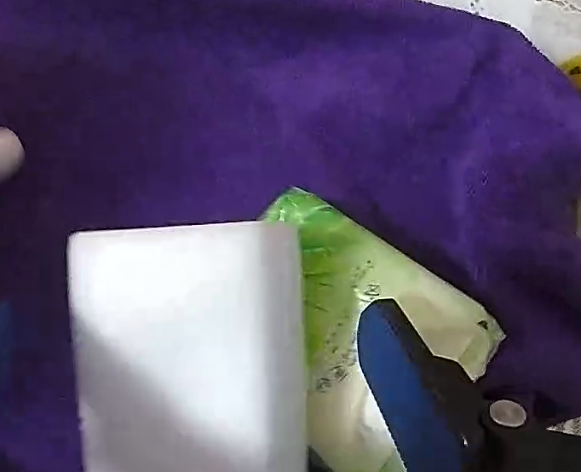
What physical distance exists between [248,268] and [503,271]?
80 mm

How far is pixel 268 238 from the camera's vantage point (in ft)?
0.343

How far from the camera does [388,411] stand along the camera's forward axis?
10.0 cm

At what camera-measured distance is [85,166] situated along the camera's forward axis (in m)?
0.177

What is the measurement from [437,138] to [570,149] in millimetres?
49

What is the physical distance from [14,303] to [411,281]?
125mm

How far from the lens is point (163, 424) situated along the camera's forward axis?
10.6 cm

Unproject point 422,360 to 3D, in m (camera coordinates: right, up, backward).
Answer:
(0.025, -0.023, -0.094)

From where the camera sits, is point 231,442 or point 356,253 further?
point 356,253

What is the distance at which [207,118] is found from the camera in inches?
7.35

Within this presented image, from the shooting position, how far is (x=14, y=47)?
7.49 inches

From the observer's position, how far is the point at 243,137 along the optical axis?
18.4 centimetres

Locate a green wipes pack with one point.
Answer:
(348, 314)

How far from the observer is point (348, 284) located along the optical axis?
0.137 meters

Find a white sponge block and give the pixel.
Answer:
[188,387]

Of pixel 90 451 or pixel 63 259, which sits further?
pixel 63 259

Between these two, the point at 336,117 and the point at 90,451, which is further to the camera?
the point at 336,117

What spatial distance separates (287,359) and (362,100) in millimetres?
108

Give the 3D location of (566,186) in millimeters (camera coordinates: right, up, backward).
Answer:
(91, 13, -153)
